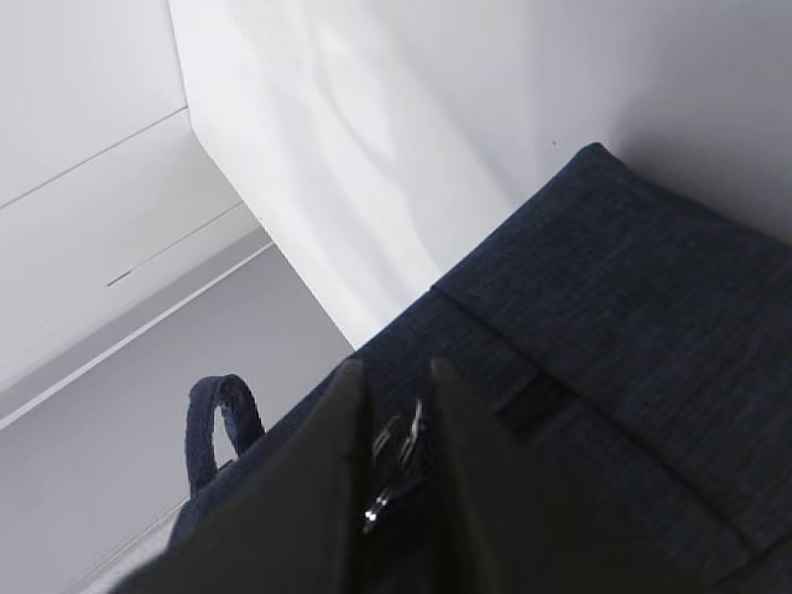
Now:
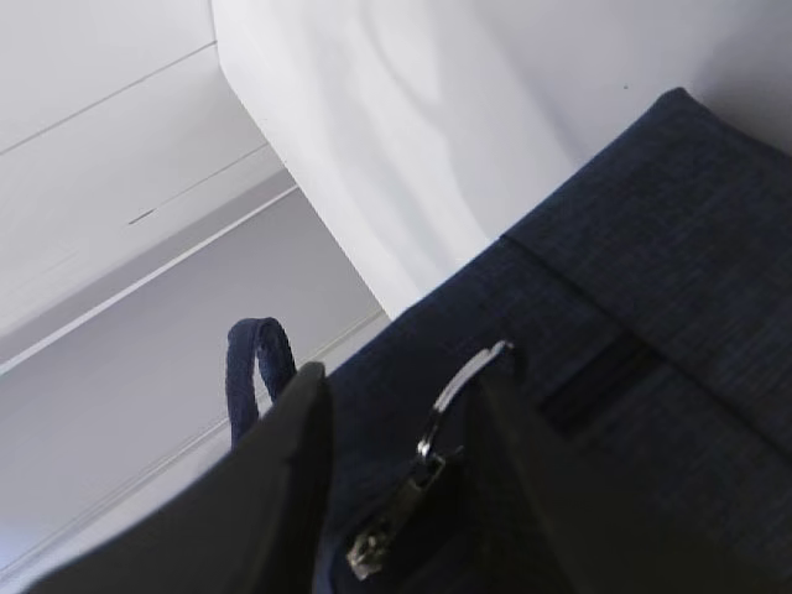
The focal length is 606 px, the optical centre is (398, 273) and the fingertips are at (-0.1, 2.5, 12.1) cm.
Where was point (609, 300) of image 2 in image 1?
[526, 342]
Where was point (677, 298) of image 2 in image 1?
[587, 338]
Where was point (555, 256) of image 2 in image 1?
[477, 304]
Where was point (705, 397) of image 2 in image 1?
[613, 430]
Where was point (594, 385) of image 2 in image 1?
[513, 423]
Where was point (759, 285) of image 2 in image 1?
[663, 322]
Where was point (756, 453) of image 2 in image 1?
[661, 482]
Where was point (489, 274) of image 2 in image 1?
[419, 322]
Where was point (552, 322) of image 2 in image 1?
[475, 365]
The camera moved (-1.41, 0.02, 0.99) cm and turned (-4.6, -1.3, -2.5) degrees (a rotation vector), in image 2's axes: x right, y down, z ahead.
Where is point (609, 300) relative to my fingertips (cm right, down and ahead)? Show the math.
Match in image 1: (526, 342)
Lens distortion: small
With the camera's turn undone = (526, 342) rotated by (4.6, 1.3, 2.5) degrees = (538, 299)
Disparity in x = 538 - 609 = -71 px
Pixels from centre = 538 - 398 = 140 px
Depth = (focal length · move right - pixels from centre · move ahead) / disparity = (606 · (-1.41) - 140 · 0.99) / (-71) = (-854.46 - 138.6) / (-71) = -993.06 / (-71) = 14.0 cm
Right of the camera = (x - centre x) · depth / focal length = (609 - 398) · 14.0 / 606 = 4.9 cm
Down from the camera = (y - centre y) · depth / focal length = (300 - 273) · 14.0 / 606 = 0.6 cm
Offset = (right, down, depth) - fingertips = (4.9, 0.6, 14.0) - (-0.1, 2.5, 12.1) = (5.0, -1.9, 1.9) cm
Between the fingers? no
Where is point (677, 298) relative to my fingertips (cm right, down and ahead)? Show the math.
Match in image 1: (587, 338)
Lens distortion: small
With the camera's turn undone = (587, 338) rotated by (4.6, 1.3, 2.5) degrees = (599, 298)
Disparity in x = 599 - 677 = -78 px
Pixels from centre = 599 - 398 = 201 px
Depth = (focal length · move right - pixels from centre · move ahead) / disparity = (606 · (-1.41) - 201 · 0.99) / (-78) = (-854.46 - 198.99) / (-78) = -1053.45 / (-78) = 13.5 cm
Right of the camera = (x - centre x) · depth / focal length = (677 - 398) · 13.5 / 606 = 6.2 cm
Down from the camera = (y - centre y) · depth / focal length = (298 - 273) · 13.5 / 606 = 0.6 cm
Offset = (right, down, depth) - fingertips = (6.2, 0.6, 13.5) - (-0.1, 2.5, 12.1) = (6.3, -1.9, 1.4) cm
Between the fingers? no
